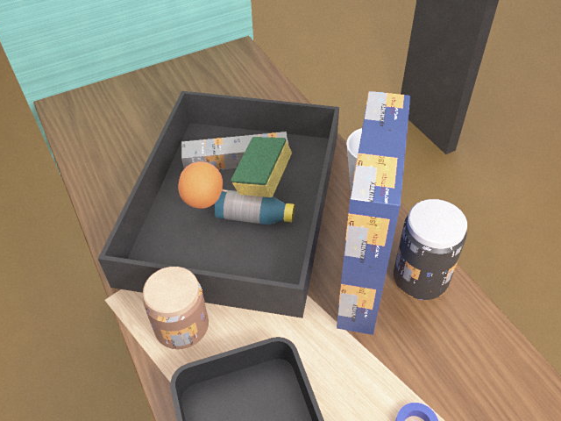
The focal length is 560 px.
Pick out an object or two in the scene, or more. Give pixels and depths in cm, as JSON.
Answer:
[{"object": "jar", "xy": [175, 307], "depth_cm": 72.1}, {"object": "sponge", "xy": [261, 167], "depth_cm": 88.6}, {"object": "box", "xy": [372, 210], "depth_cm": 60.5}]

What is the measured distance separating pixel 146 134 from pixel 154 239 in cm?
27.1

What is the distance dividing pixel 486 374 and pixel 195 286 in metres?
0.409

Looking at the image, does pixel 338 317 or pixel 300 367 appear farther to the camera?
pixel 338 317

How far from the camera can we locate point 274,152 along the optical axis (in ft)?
2.945

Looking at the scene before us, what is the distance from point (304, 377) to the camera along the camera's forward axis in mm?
704

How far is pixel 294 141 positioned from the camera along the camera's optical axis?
106.9cm

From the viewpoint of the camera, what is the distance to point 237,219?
3.024 feet

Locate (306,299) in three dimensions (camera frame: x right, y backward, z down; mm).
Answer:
(39, -839, 133)

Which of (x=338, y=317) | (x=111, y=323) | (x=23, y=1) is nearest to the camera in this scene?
(x=338, y=317)

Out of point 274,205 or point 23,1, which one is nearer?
point 274,205

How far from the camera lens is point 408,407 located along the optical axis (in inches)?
28.00

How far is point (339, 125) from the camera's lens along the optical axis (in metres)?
2.224

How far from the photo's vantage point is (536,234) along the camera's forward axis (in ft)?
6.050

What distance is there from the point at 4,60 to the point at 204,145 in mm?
2022

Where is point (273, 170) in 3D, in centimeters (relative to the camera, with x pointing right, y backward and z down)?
(-1.0, -88.4, -6.3)

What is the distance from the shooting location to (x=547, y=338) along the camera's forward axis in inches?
62.86

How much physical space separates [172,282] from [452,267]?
0.387m
